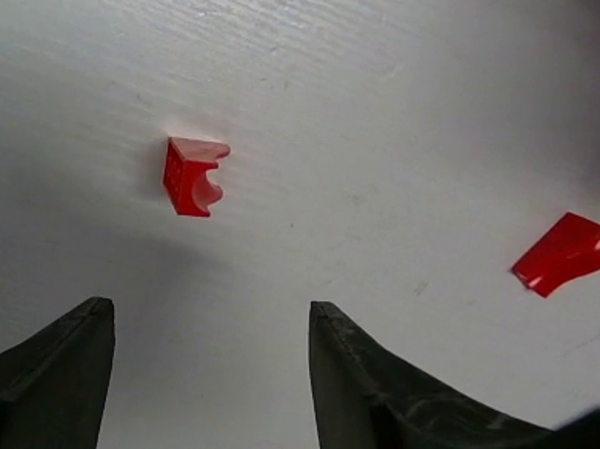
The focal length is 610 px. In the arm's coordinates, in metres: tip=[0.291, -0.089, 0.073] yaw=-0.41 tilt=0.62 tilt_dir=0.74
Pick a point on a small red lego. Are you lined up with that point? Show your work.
Small red lego: at (574, 248)
Spot straight below the gripper: (166, 240)
Error right in the image ~ 0.155 m
Error up in the image ~ -0.012 m
Image right, in the arm's axes = (cos(yaw), sin(yaw)) = (cos(-0.41), sin(-0.41)) = (0.917, -0.399)
Image up, in the arm's axes = (-sin(yaw), cos(yaw)) = (0.399, 0.917)
Move = error right * image right + error up * image up = 0.155 * (0.917, -0.399) + (-0.012) * (0.399, 0.917) = (0.137, -0.073) m
New position = tip + move = (0.291, -0.089) + (0.137, -0.073) = (0.428, -0.162) m
Length of the move = sqrt(0.137**2 + (-0.073)**2) = 0.155 m
Lined up (within 0.02 m)? 0.155 >= 0.02, so no
